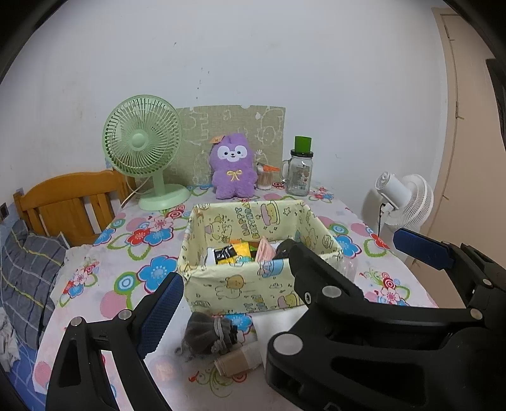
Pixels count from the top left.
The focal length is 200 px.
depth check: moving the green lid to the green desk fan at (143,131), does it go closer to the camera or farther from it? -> Closer.
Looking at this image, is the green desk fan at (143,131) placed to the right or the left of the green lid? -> Left.
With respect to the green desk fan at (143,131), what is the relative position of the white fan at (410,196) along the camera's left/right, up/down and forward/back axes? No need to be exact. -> Right 91 centimetres, down 10 centimetres and forward 26 centimetres.
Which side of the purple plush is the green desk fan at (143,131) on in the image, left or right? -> Left.
